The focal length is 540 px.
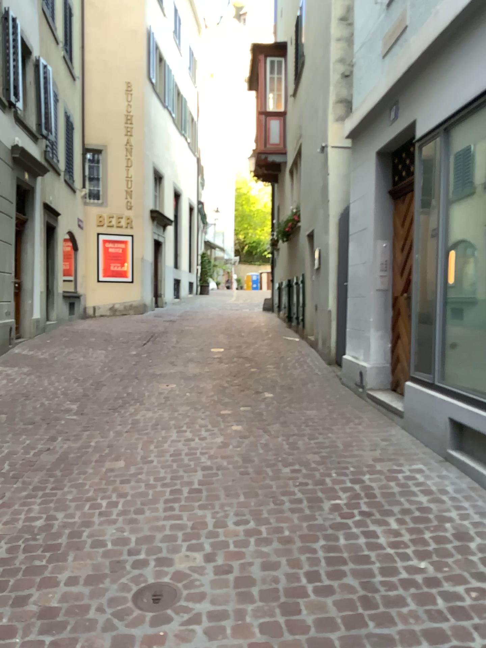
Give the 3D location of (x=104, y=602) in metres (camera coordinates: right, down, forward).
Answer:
(-0.55, 1.14, 2.14)

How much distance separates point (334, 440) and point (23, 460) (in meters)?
2.23

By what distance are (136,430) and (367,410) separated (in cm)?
207

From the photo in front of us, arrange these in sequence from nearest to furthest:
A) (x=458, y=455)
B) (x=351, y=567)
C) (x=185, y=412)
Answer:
(x=351, y=567), (x=458, y=455), (x=185, y=412)

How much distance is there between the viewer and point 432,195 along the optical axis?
12.8 feet

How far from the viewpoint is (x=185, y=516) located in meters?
2.85

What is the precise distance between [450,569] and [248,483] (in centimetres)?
129

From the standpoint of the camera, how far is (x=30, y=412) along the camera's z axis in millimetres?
4797

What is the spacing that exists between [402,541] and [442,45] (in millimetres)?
3269

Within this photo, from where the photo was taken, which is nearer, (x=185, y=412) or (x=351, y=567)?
(x=351, y=567)

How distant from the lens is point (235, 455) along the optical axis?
3.75m

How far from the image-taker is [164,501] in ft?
9.96

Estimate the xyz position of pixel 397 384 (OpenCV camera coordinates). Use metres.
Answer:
(1.40, 0.61, 4.84)

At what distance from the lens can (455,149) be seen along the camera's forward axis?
3584mm

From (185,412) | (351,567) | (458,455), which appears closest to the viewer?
(351,567)

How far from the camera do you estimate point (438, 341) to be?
12.6 ft

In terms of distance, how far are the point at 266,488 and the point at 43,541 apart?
1249mm

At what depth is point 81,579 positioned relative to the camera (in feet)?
7.52

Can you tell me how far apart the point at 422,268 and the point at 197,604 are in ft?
9.49

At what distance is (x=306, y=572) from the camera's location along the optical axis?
2311mm

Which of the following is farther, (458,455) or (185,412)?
(185,412)

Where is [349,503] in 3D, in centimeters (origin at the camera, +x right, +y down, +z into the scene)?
(59, 102, 294)
